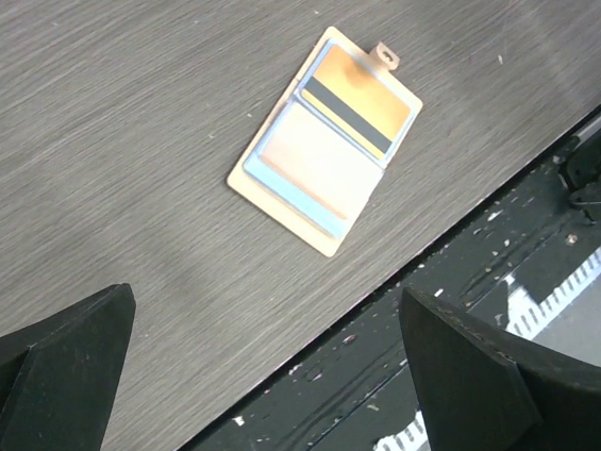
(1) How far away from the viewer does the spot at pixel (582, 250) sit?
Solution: 46.4 centimeters
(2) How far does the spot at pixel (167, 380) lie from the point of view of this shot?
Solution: 32.0 centimeters
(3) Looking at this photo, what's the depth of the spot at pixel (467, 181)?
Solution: 42.1 centimeters
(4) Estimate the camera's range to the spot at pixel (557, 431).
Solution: 6.9 centimeters
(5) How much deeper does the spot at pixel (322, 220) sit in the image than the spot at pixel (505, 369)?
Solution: 27.8 centimeters
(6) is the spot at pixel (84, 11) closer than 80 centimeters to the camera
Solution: Yes
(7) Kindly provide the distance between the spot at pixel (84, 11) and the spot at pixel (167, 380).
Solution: 26.5 centimeters
